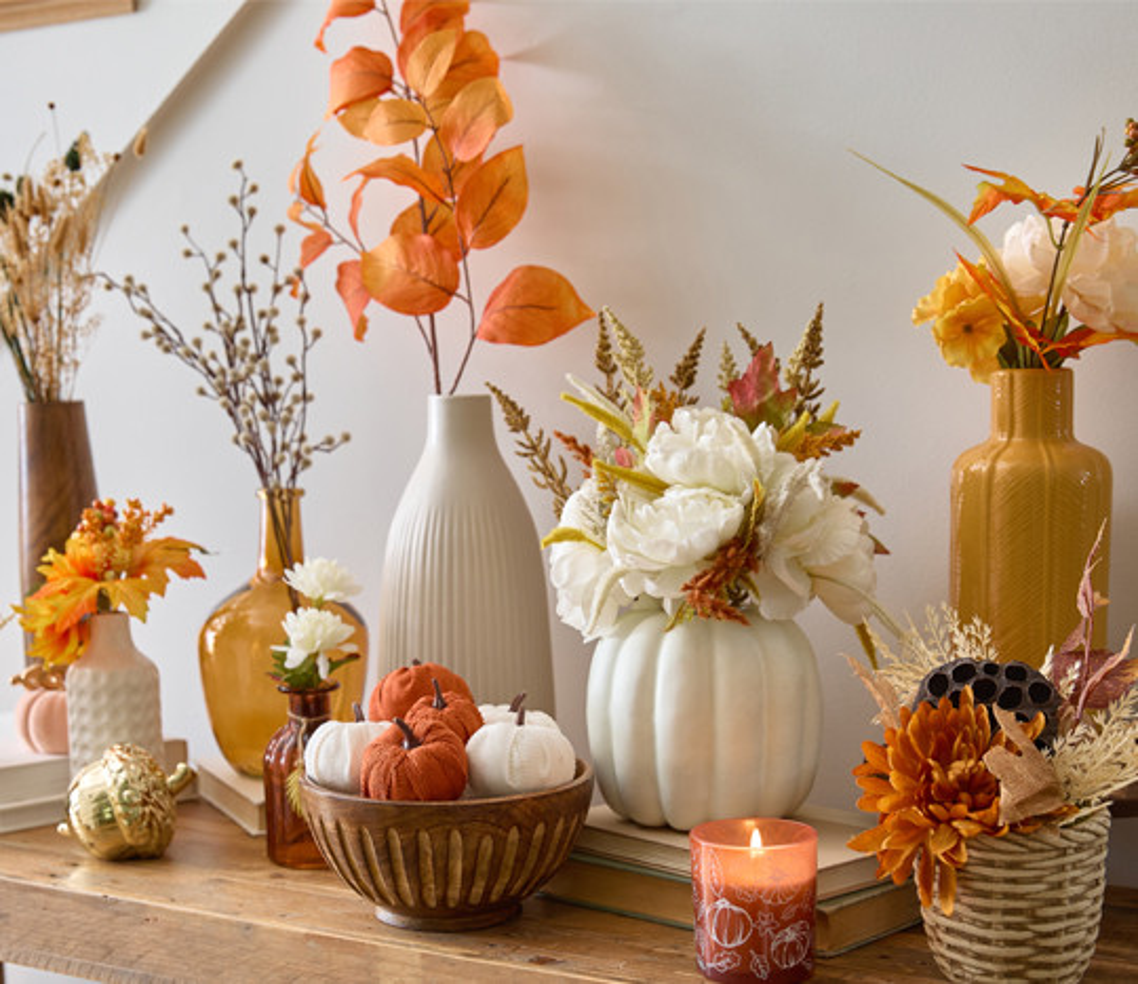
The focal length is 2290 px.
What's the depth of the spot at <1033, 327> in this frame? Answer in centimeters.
approx. 164.3 cm

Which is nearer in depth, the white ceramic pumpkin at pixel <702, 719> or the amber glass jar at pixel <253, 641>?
the white ceramic pumpkin

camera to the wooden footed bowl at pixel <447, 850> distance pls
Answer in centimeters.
approx. 155.1 cm

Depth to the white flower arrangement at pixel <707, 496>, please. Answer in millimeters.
approx. 1571 mm

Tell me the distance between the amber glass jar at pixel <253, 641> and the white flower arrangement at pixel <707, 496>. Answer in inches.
approx. 20.7 in

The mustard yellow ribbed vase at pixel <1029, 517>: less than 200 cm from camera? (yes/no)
yes

